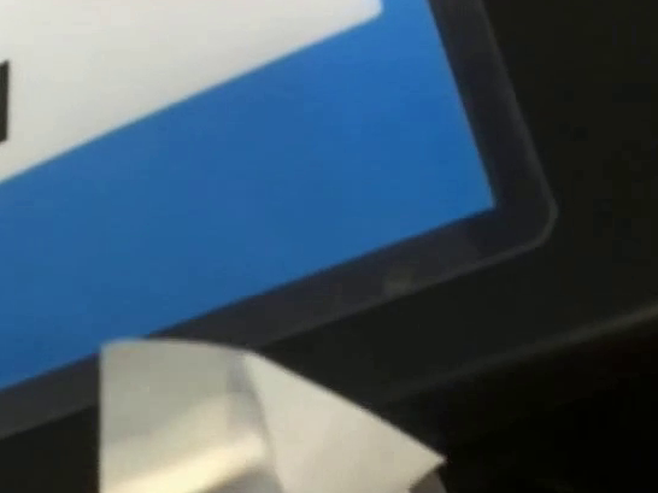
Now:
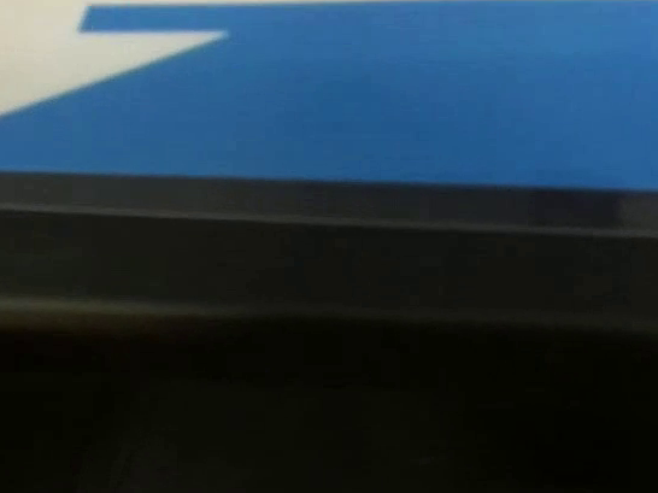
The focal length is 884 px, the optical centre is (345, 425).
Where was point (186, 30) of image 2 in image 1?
out of view
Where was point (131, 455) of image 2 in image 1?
out of view
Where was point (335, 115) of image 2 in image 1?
[30, 303]
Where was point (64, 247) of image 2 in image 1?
out of view
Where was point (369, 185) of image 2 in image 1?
[77, 364]
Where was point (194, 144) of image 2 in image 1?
out of view
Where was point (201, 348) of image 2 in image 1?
out of view
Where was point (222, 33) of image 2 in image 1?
out of view
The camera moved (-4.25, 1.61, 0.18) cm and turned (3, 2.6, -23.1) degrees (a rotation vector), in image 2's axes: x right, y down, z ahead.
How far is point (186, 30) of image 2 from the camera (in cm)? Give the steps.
In image 1: out of view, so can't triangulate
Depth ≈ 14.5 cm
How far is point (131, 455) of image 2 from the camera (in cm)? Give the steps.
In image 1: out of view, so can't triangulate
Depth ≈ 54.1 cm
